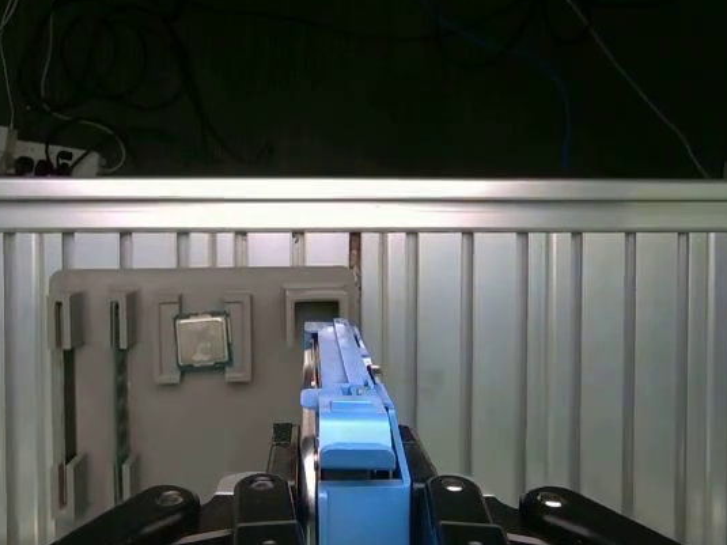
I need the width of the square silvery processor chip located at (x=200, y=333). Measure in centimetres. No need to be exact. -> 3 centimetres
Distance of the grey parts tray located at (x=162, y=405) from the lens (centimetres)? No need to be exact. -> 37 centimetres
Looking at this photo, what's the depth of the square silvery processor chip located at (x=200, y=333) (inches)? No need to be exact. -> 14 inches
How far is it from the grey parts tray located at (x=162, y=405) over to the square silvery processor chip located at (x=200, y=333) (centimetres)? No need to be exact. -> 6 centimetres
